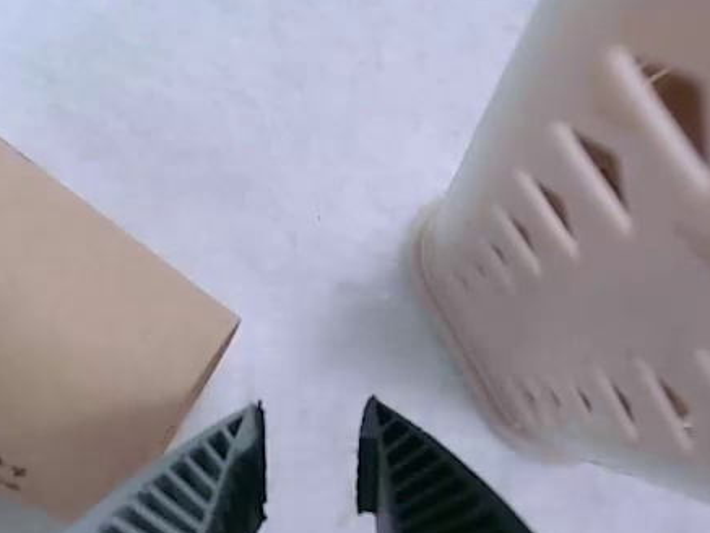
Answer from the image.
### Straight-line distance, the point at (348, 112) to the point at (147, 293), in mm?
It's about 76 millimeters.

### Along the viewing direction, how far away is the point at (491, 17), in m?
That's 0.188 meters.

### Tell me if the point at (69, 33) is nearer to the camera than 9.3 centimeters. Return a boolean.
false

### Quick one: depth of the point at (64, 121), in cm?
About 17.9 centimeters.

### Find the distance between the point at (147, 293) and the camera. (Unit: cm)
I'd estimate 13.3 centimeters.

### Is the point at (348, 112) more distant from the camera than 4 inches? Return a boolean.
true

